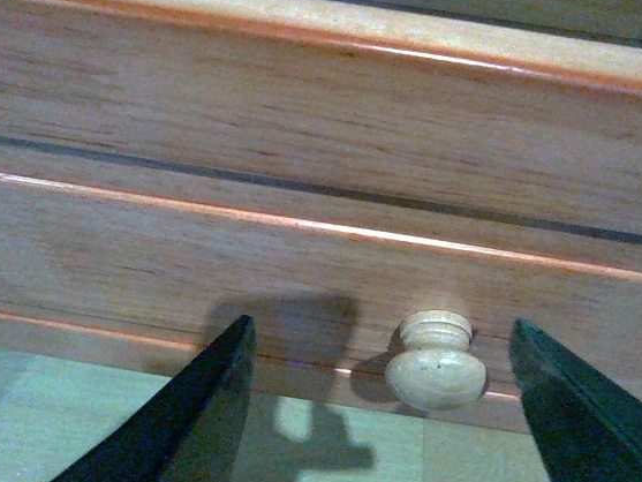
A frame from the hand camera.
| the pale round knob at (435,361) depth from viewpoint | 0.102 meters |
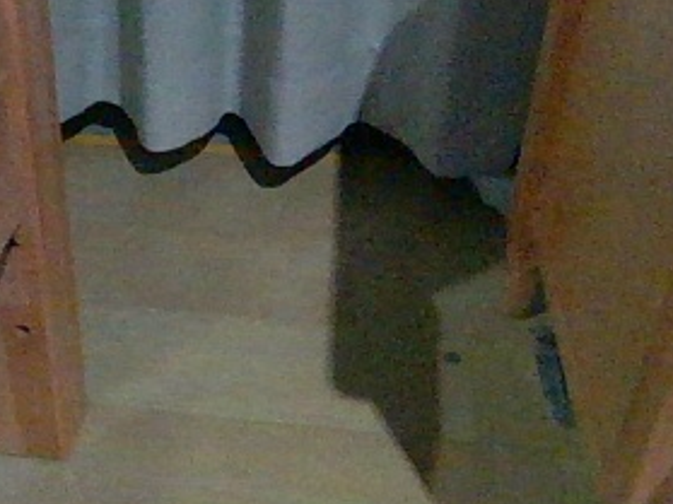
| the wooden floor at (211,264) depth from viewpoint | 0.947 meters |
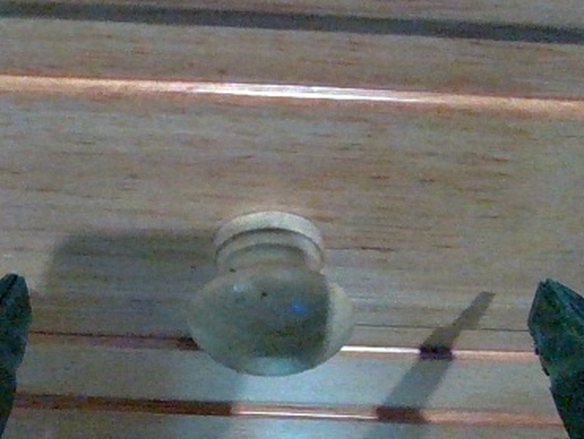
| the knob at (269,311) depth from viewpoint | 0.088 meters |
